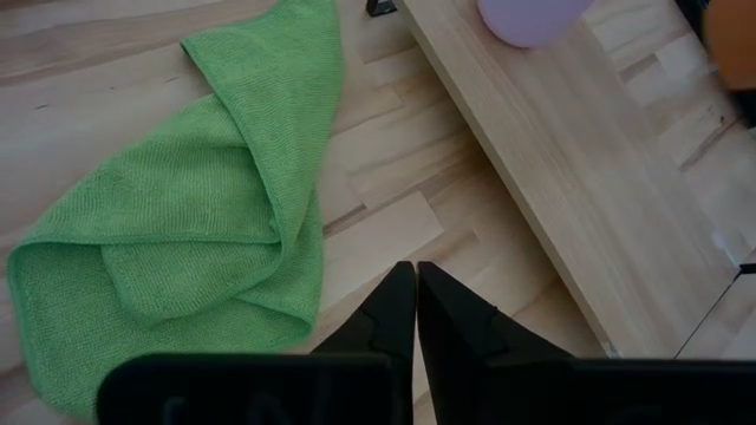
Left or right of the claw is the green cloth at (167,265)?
left
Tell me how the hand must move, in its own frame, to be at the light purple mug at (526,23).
10.8 centimetres right / 9.8 centimetres up / 24.9 centimetres forward
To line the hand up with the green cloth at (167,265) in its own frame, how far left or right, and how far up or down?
14.1 centimetres left / 5.2 centimetres down
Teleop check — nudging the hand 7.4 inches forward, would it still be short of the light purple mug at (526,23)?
yes
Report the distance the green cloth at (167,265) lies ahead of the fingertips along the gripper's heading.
11.1 centimetres
